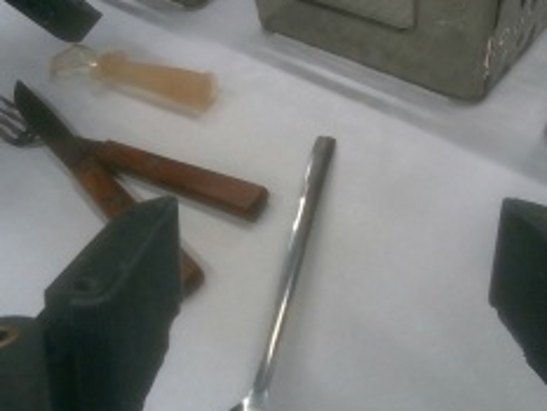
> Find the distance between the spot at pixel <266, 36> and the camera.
Around 31.6 centimeters.
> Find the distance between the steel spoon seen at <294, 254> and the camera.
Around 20.8 centimeters.
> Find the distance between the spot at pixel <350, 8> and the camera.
Around 27.2 centimeters.
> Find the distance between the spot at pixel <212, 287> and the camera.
Around 20.8 centimeters.
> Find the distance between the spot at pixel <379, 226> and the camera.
Around 21.2 centimeters.
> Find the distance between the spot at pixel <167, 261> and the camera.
Around 9.1 centimeters.
